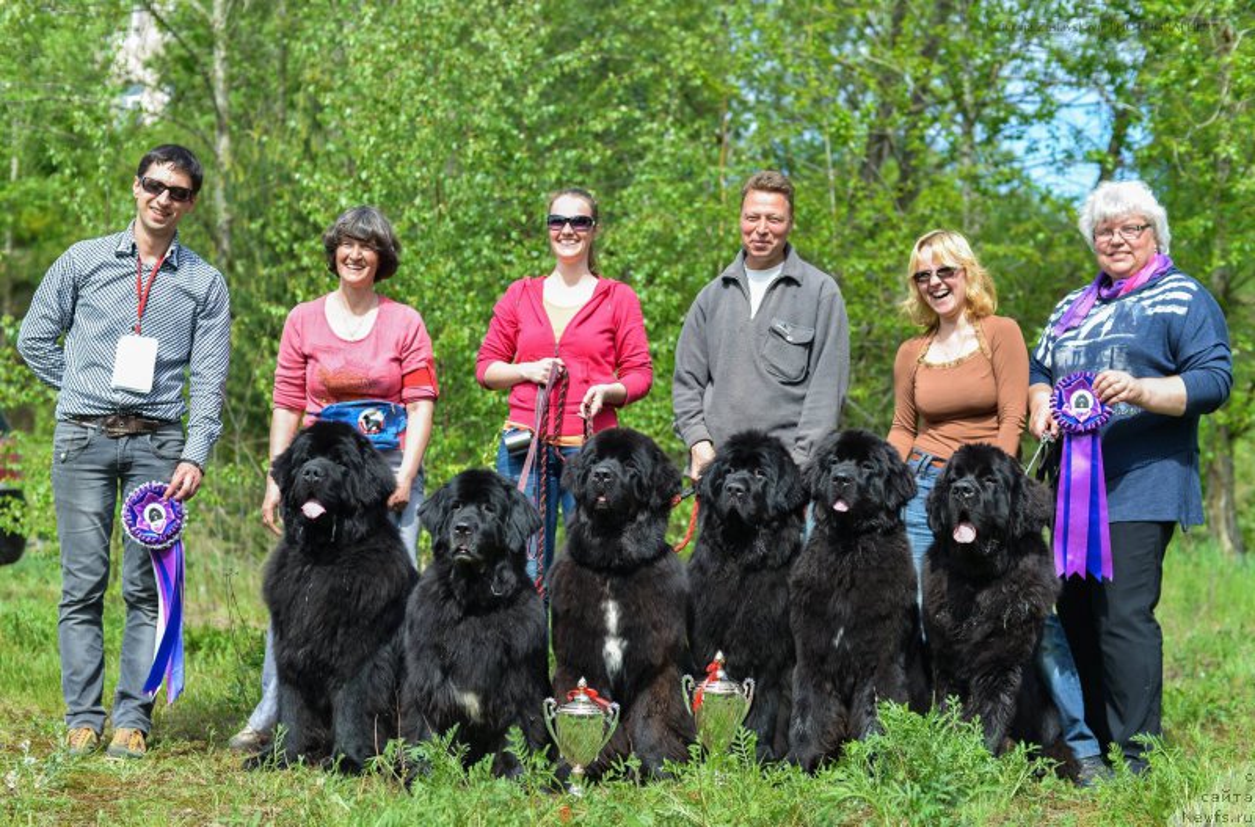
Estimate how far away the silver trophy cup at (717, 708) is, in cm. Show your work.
Endpoints: (718, 651), (717, 751)
Real size ≈ 37.0 cm
Apparent size = √((718 - 717)² + (751 - 651)²) = 100 px
Focal length ≈ 1210 px
Distance from the camera = focal length · real size / apparent size = 1210 · 37.0 / 100 = 447.7 cm
